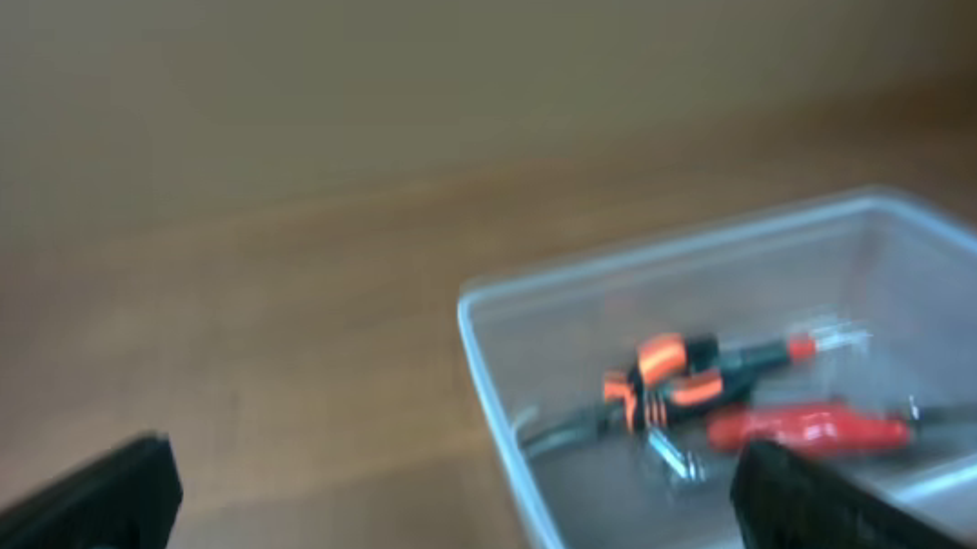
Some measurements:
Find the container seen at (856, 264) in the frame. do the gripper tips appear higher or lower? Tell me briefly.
The gripper tips are lower in the frame.

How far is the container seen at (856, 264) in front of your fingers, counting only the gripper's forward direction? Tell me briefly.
Looks like 302 mm.

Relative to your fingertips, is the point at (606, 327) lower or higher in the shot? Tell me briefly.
The point at (606, 327) is higher in the shot.

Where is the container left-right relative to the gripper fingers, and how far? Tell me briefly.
Something like 282 mm right.

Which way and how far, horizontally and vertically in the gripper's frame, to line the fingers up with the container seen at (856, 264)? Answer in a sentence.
Move 282 mm right and 118 mm down.

